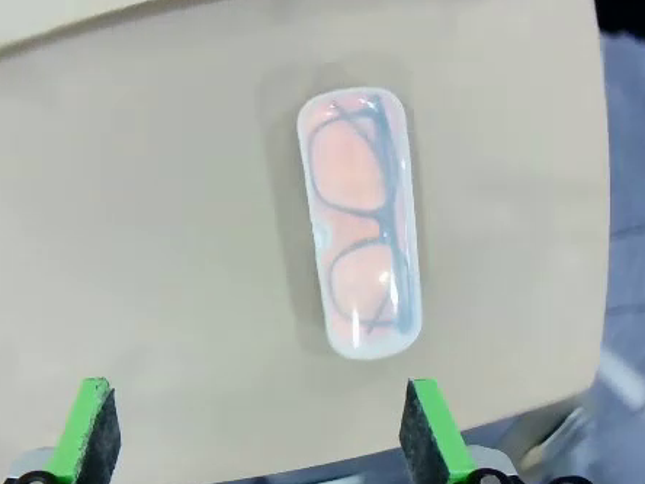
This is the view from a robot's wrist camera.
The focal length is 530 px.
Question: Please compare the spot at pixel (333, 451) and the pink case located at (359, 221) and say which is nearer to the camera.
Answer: the pink case located at (359, 221)

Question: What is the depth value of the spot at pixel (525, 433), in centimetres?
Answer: 159 centimetres

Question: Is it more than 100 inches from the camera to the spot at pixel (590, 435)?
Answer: no

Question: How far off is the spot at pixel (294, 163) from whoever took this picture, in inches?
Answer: 12 inches

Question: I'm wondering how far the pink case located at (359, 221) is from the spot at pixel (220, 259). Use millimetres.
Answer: 88 millimetres

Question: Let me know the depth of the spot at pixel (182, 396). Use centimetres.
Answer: 34 centimetres

